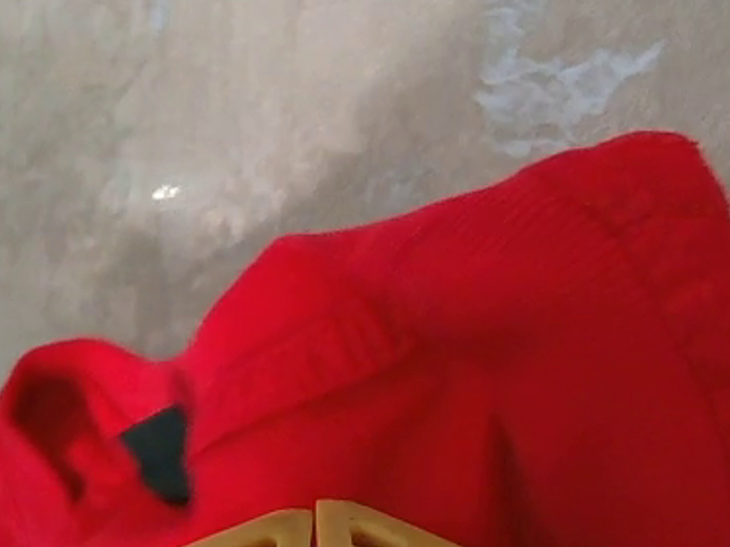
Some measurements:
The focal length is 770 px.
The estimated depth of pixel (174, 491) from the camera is 5.2 in.
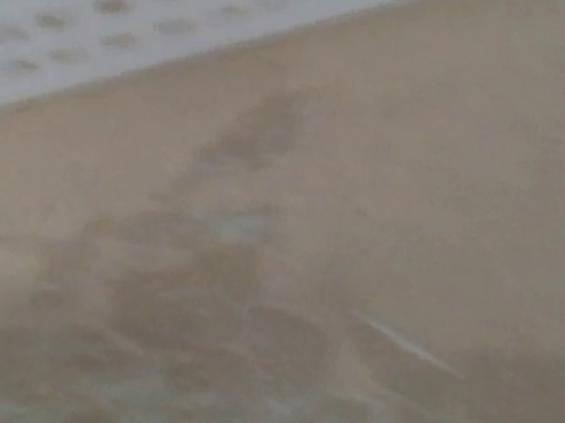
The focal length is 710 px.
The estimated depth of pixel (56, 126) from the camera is 6.0 in.
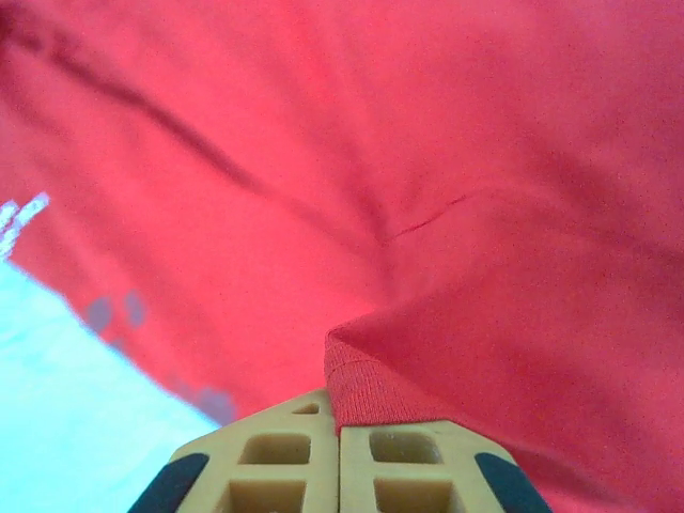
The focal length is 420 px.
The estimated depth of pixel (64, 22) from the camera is 8.5 in.
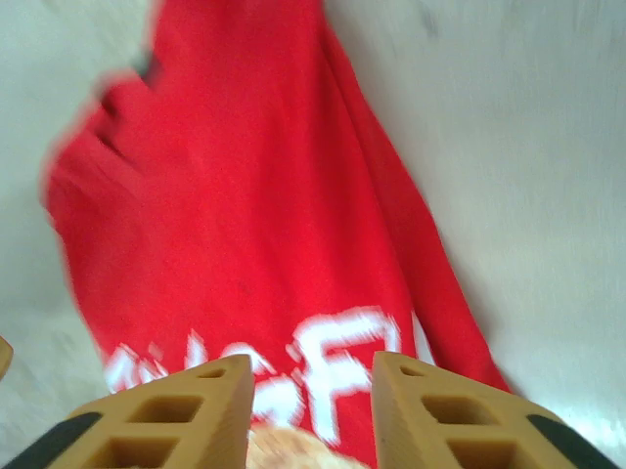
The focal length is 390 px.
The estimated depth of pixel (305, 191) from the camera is 6.8 in.
